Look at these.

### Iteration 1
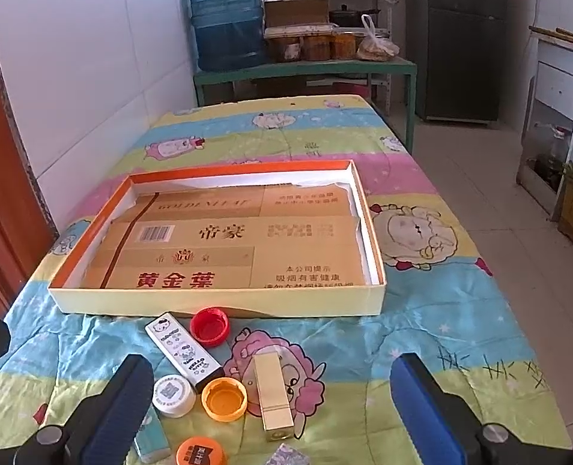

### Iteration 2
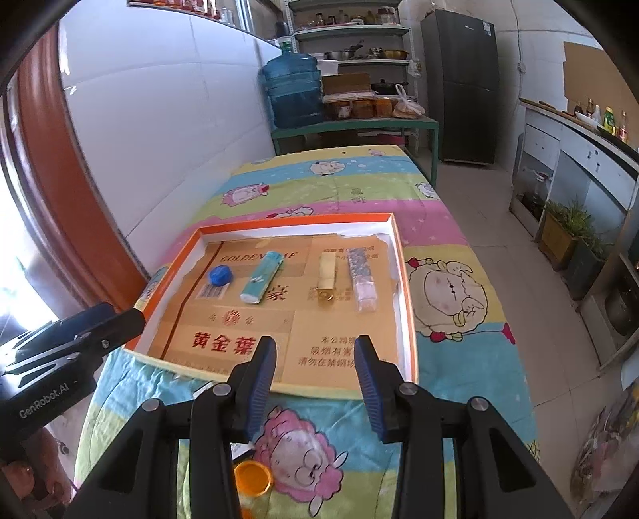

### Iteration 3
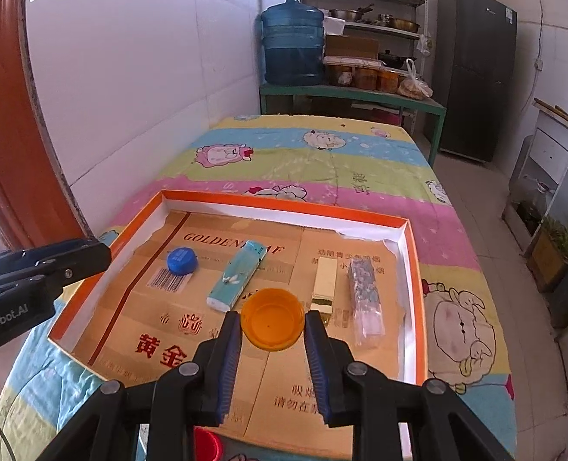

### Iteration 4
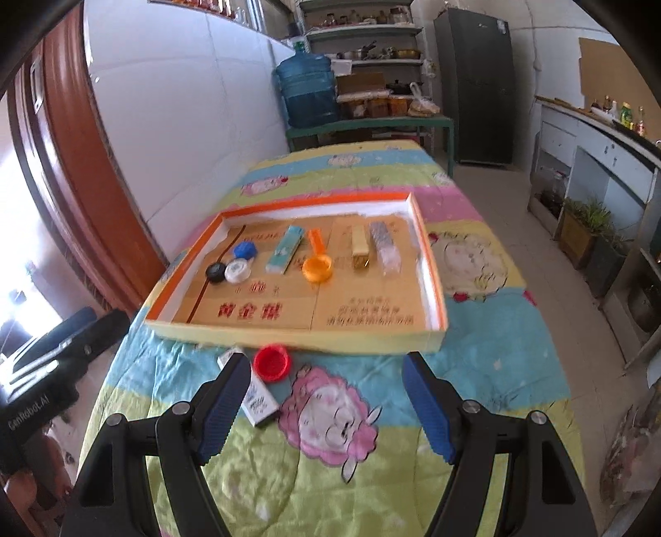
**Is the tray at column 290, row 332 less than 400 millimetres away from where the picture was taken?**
Yes

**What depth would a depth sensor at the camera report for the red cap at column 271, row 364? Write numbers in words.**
Two hundred four millimetres

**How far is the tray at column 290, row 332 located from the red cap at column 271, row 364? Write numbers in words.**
Thirty-seven millimetres

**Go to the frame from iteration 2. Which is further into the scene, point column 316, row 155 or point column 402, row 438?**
Point column 316, row 155

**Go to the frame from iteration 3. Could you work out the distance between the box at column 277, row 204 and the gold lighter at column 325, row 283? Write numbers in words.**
One hundred thirteen millimetres

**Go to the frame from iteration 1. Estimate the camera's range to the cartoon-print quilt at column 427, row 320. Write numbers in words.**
Two hundred eighty-two millimetres

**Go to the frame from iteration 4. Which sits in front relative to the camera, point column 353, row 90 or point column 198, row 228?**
Point column 198, row 228

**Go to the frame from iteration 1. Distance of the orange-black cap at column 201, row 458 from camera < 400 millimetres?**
Yes

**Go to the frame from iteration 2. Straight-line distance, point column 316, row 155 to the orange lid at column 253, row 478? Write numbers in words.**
Seven hundred ten millimetres

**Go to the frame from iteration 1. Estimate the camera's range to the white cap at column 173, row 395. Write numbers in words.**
Two hundred twenty-five millimetres

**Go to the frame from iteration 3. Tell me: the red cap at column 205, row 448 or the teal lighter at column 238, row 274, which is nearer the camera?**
The red cap

